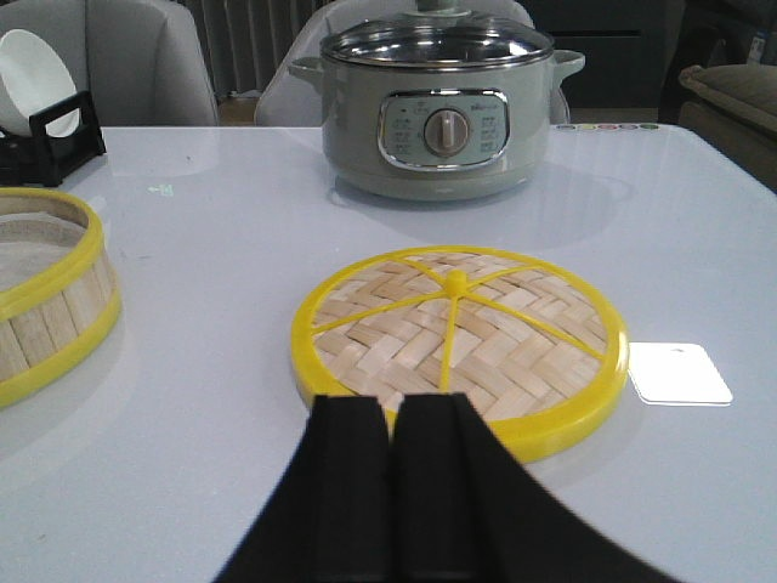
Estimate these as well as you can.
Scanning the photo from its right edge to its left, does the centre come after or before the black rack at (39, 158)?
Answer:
Before.
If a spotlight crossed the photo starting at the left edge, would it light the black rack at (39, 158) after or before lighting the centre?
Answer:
Before.
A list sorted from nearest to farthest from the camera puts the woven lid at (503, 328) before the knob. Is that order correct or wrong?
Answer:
Correct.
